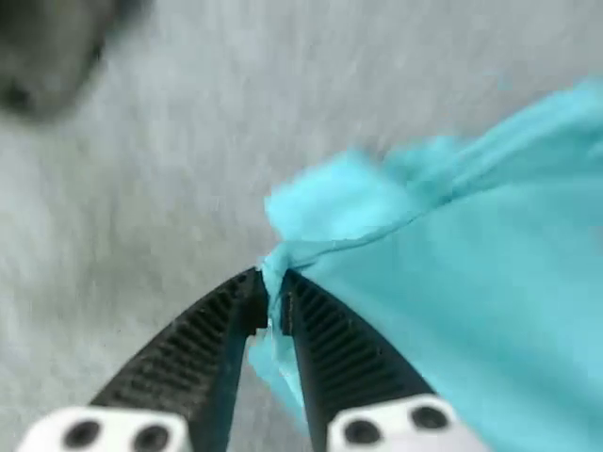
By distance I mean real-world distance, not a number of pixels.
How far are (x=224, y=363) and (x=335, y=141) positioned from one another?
0.503ft

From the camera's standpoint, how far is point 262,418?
0.818ft

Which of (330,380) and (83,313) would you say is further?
(83,313)

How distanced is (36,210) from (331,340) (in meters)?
0.259

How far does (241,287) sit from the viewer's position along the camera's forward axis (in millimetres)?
121

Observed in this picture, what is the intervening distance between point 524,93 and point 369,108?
7.0 cm

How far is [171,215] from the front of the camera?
0.258m

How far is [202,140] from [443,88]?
0.434 feet

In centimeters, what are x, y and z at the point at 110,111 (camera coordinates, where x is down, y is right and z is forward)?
(-6.6, -11.2, 26.1)

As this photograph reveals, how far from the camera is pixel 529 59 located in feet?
0.642

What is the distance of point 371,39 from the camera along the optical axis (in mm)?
214

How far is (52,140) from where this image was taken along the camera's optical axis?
27.5 cm

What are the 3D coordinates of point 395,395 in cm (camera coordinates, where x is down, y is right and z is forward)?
(3.4, 1.9, 8.4)

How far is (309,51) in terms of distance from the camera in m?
0.223

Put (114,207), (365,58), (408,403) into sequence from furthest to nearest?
(114,207)
(365,58)
(408,403)

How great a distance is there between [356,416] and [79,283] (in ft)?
0.829

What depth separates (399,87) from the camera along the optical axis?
0.698 feet

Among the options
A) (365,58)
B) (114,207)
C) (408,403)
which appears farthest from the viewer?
(114,207)

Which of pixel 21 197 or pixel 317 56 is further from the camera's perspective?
pixel 21 197

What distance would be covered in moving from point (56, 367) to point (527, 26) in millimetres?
339

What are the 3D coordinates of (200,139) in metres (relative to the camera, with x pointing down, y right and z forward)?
(-0.046, -0.055, 0.247)

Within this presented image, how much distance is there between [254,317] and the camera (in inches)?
4.76

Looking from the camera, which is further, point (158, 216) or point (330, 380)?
point (158, 216)
